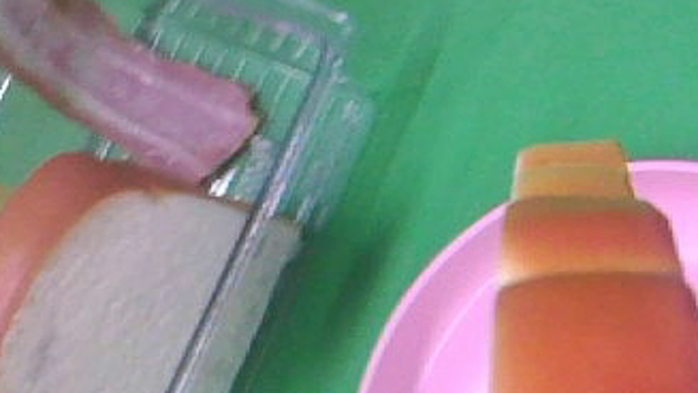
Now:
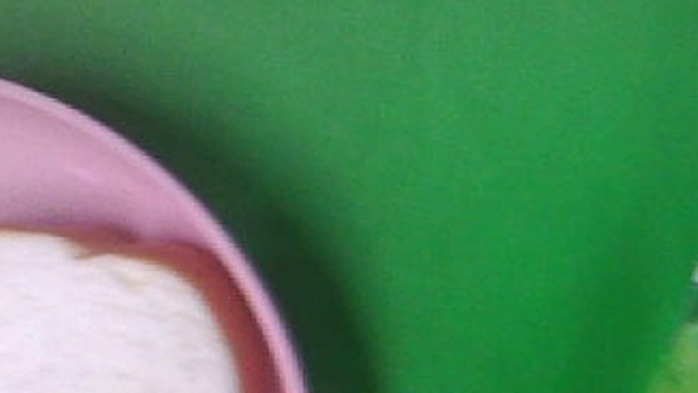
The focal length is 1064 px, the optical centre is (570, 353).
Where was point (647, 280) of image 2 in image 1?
out of view
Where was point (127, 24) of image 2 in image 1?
out of view
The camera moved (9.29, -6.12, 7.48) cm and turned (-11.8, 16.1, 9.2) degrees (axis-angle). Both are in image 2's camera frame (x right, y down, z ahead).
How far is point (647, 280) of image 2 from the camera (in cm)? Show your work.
Match in image 1: out of view, so can't triangulate
Depth by eye ~ 28.4 cm
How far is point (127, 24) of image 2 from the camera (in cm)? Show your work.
Match in image 1: out of view, so can't triangulate
Depth by eye ~ 27.5 cm
